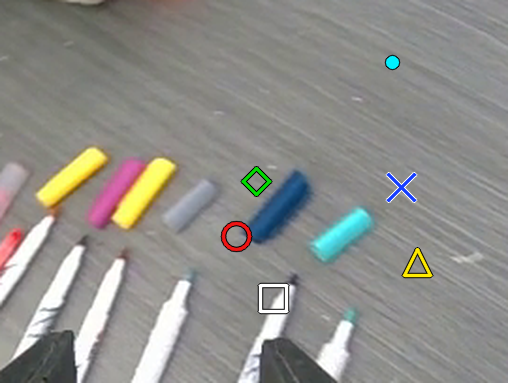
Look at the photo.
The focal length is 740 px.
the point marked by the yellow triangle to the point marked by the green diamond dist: 91 millimeters
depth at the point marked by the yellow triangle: 362 millimeters
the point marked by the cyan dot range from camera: 409 millimeters
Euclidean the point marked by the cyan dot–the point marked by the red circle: 125 millimeters
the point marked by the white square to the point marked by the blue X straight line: 85 millimeters
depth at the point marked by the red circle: 380 millimeters
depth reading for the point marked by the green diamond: 391 millimeters
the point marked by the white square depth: 363 millimeters
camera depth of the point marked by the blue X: 379 millimeters
